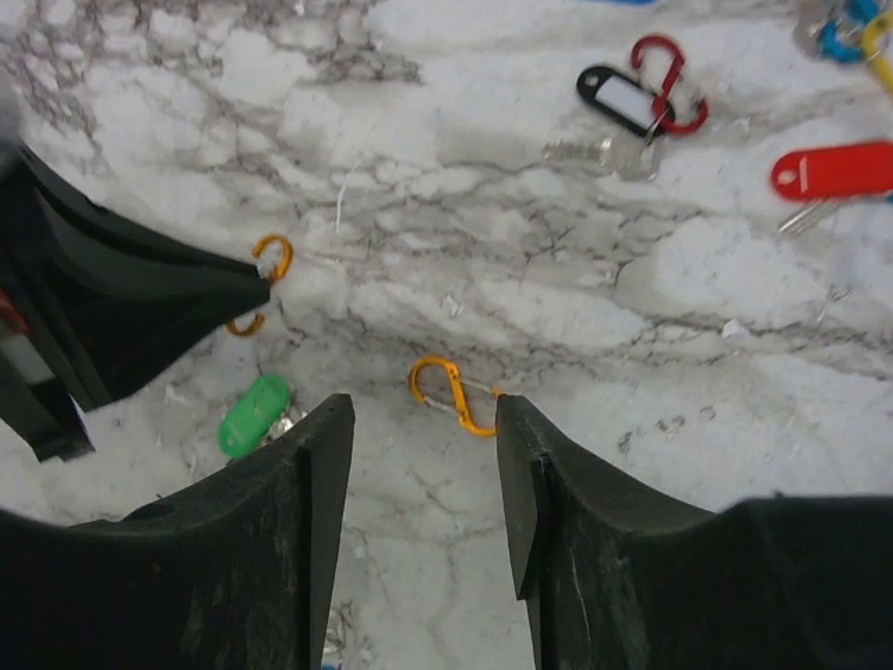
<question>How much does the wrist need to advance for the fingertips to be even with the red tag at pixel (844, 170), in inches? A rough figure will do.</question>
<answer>about 4 inches</answer>
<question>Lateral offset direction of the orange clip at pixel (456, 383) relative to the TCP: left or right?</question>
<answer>right</answer>
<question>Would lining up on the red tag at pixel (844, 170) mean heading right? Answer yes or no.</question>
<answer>yes</answer>
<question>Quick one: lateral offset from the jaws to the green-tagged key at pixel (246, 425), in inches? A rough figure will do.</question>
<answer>left: 4 inches</answer>
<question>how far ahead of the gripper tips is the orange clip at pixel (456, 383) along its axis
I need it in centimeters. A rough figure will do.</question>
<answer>about 6 centimeters</answer>
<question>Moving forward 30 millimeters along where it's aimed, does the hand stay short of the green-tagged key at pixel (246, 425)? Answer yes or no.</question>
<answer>yes</answer>
